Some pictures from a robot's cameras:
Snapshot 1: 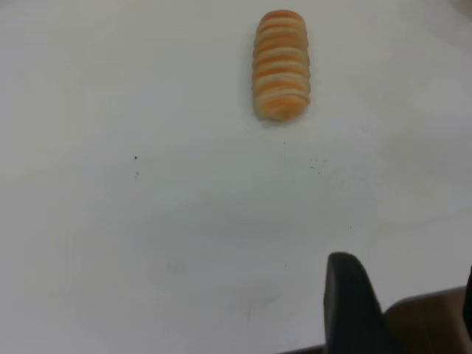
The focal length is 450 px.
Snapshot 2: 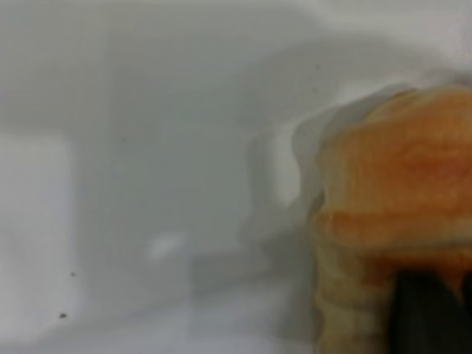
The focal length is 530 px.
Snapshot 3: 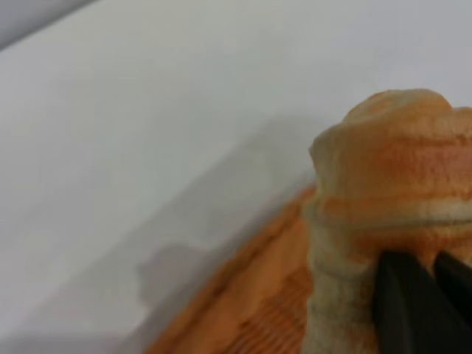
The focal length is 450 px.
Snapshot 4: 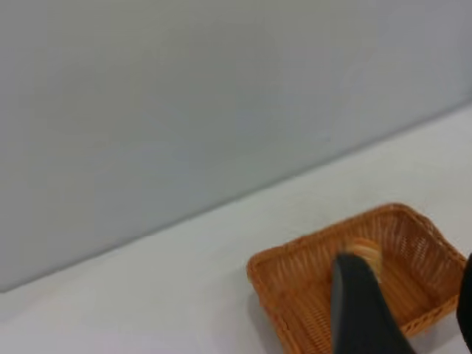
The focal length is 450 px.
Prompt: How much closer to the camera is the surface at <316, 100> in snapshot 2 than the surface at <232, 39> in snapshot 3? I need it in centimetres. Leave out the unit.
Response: 29.1

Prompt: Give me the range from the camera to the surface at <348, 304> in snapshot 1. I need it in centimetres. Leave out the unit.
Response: 9.7

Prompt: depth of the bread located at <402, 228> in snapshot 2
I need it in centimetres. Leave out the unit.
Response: 11.6

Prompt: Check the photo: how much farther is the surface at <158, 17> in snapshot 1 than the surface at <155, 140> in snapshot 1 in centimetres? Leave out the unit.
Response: 8.7

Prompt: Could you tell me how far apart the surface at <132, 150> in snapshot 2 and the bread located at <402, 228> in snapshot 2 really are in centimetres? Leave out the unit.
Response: 6.8

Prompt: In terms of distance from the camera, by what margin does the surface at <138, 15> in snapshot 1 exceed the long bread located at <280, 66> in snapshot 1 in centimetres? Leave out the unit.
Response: 11.3

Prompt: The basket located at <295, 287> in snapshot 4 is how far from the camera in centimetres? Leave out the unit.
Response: 72.9

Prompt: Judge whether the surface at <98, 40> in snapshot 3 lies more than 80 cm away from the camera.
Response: No.

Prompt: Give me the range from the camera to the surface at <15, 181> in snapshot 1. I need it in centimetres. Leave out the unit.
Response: 50.2

